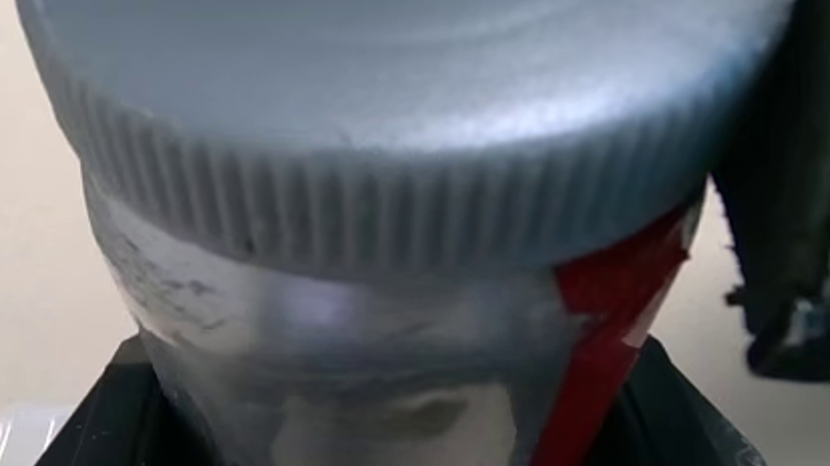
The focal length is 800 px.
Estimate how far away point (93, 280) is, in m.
0.303
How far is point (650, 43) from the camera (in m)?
0.049
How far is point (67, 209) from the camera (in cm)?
32.9
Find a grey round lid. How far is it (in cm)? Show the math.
Pixel: (338, 43)
Edge pixels: (31, 44), (774, 44)
Apparent size = 774 - 31 = 743 px
Actual size ≈ 5.0 cm
Distance from the camera = focal length · actual size / apparent size = 800 · 5.0 / 743 = 5.4 cm
